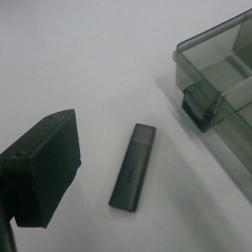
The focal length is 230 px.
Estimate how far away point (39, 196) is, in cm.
7.1
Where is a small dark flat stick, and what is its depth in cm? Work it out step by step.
Pixel: (133, 166)
Edges: (121, 209), (145, 124)
Size in the image = √((145 - 121)² + (209 - 124)²) = 88 px
Actual size ≈ 6.1 cm
Distance from the camera = focal length · actual size / size in the image = 230 · 6.1 / 88 = 15.9 cm
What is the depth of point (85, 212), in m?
0.149
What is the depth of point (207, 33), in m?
0.164
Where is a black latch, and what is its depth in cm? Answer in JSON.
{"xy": [199, 103], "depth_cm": 15.1}
